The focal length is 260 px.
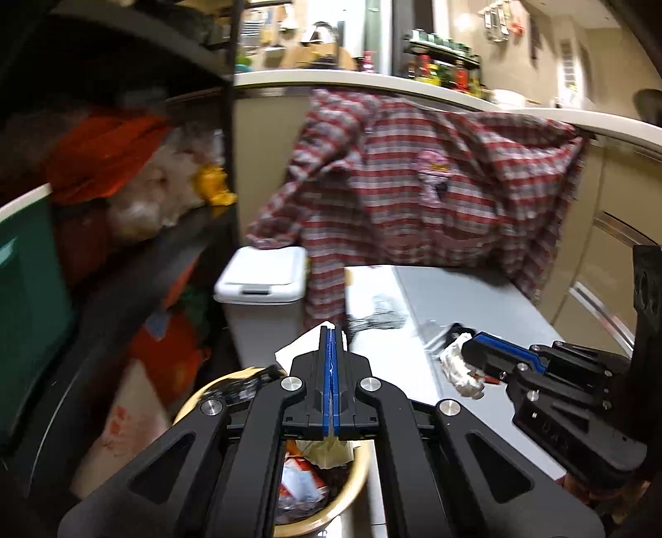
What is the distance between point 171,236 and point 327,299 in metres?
0.460

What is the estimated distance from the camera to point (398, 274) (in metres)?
0.649

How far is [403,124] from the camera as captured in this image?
57.3 centimetres

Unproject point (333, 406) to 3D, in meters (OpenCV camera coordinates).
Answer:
(0.000, 0.044, 0.074)

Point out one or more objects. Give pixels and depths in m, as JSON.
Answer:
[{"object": "round beige bin", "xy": [356, 488], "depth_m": 0.225}, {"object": "white lidded bin", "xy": [261, 277], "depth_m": 0.540}, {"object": "red plaid shirt", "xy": [414, 186], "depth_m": 0.638}, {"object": "grey table", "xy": [455, 298], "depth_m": 0.563}, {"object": "tissue", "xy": [459, 368], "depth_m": 0.151}]

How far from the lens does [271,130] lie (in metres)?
0.576

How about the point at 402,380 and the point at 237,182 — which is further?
the point at 237,182

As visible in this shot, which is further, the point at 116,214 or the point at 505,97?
the point at 505,97

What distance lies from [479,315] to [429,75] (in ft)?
3.407

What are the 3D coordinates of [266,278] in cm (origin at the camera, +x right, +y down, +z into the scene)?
(-14.0, 1.9, 53.7)

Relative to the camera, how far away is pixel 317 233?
68.5 cm

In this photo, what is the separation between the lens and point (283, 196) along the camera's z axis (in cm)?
60.9

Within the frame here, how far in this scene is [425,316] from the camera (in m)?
0.500

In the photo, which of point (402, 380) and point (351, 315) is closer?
point (402, 380)

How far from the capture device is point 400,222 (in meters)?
0.678

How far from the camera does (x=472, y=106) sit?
21.05 inches

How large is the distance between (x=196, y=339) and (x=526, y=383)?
667 mm

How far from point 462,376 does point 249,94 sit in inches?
28.41
